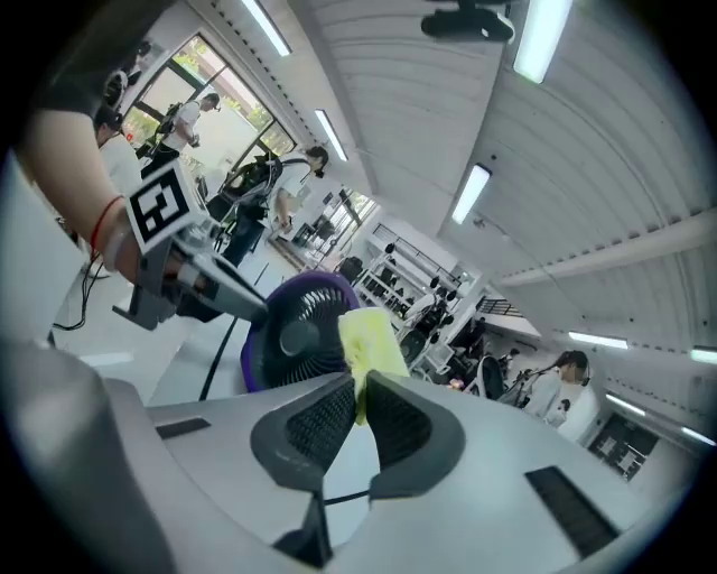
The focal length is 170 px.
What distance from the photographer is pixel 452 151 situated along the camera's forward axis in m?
1.627

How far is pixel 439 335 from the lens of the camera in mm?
3049

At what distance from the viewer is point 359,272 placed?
4.017 metres

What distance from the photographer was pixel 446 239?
360.4cm

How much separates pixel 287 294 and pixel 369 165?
12.827 feet

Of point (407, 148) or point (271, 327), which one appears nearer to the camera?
point (271, 327)

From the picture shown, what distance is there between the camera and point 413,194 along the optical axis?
3.088 m

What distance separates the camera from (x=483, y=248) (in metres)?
2.955

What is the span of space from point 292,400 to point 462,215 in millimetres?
2752

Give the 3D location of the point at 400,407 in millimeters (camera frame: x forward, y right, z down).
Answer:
(79, 20, 64)

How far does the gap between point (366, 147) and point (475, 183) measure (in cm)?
223.1

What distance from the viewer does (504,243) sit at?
7.750 feet

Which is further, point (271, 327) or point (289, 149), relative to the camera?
point (289, 149)

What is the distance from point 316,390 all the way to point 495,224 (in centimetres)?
319.6

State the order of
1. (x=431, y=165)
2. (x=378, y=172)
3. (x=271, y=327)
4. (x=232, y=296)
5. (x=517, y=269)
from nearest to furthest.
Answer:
(x=232, y=296) → (x=271, y=327) → (x=431, y=165) → (x=517, y=269) → (x=378, y=172)

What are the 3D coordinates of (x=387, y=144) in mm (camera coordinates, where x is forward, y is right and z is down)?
(2252, 403, -2386)

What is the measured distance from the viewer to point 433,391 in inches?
3.27
